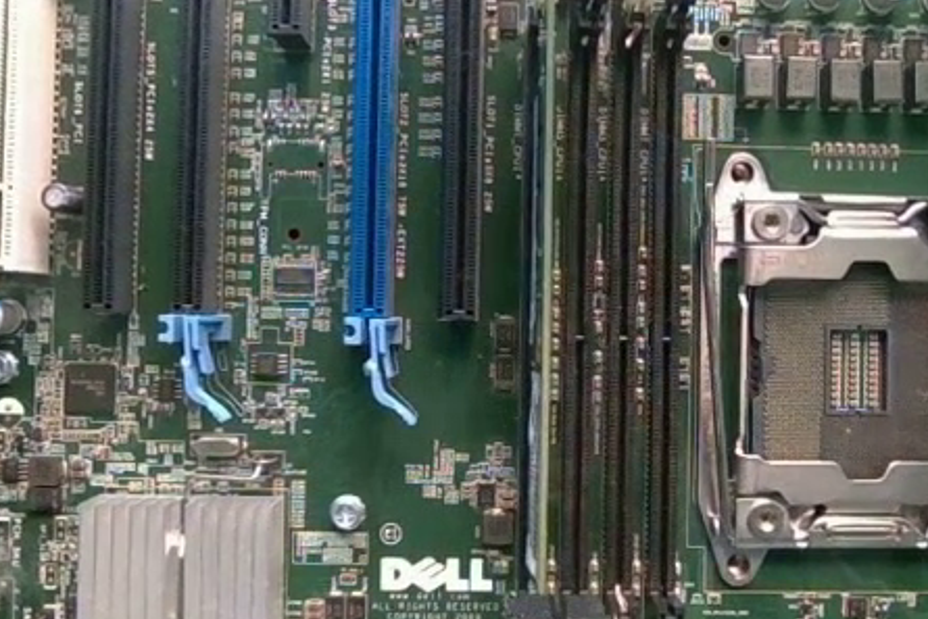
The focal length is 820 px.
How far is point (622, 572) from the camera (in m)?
0.195
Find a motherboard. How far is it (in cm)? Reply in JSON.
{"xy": [443, 232], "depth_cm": 19.4}
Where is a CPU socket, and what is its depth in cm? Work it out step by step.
Position in the image: (864, 405)
Opposite edges: (864, 196), (864, 547)
Span in pixels = 547 - 196 = 351 px
Real span ≈ 8.4 cm
Depth = focal length * real span / span in pixels = 820 * 8.4 / 351 = 19.6 cm
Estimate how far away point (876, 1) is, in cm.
19.9
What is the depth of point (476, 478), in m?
0.198
